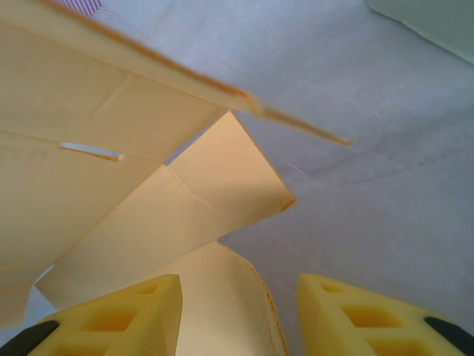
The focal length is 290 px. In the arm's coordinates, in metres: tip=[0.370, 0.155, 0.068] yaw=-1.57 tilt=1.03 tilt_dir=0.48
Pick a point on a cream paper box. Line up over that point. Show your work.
Cream paper box: at (98, 113)
Going straight down, the gripper lands at: (313, 293)
Error right in the picture ≈ -0.008 m
Error up in the picture ≈ 0.043 m
Picture right, in the arm's axes = (cos(yaw), sin(yaw)) = (cos(-1.57), sin(-1.57)) = (0.001, -1.000)
Picture up, in the arm's axes = (-sin(yaw), cos(yaw)) = (1.000, 0.001)
Move = error right * picture right + error up * picture up = -0.008 * (0.001, -1.000) + 0.043 * (1.000, 0.001) = (0.043, 0.008) m
Target = tip + move = (0.370, 0.155) + (0.043, 0.008) = (0.413, 0.163) m
Distance to move = sqrt(0.043^2 + 0.008^2) = 0.044 m
Already lined up (within 0.02 m)? 0.044 >= 0.02, so no
